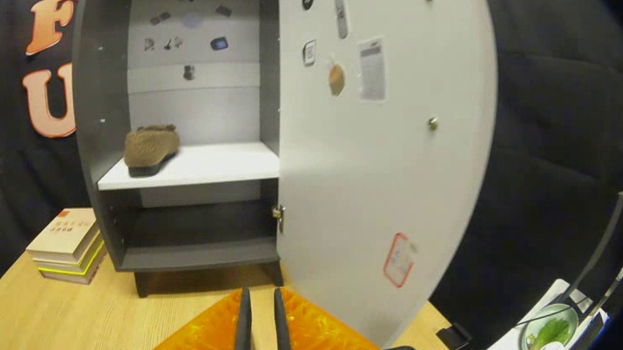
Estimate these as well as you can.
Q1. nearer the camera? the wooden table at (x=70, y=325) or the spot at pixel (x=177, y=28)
Answer in JSON.
A1. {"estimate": "wooden table at (x=70, y=325)"}

Q2. nearer the camera? the cabinet at (x=103, y=116) or the spot at pixel (x=160, y=66)
Answer in JSON.
A2. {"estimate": "cabinet at (x=103, y=116)"}

Q3. nearer the camera? the white shelf at (x=214, y=167) or the spot at pixel (x=155, y=168)
Answer in JSON.
A3. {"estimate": "spot at pixel (x=155, y=168)"}

Q4. nearer the camera? the spot at pixel (x=133, y=285) or the spot at pixel (x=153, y=200)
Answer in JSON.
A4. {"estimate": "spot at pixel (x=133, y=285)"}

Q5. what depth is the spot at pixel (x=114, y=22) at
(in centimeters) Roughly is fine. Answer in JSON.
A5. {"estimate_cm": 38}

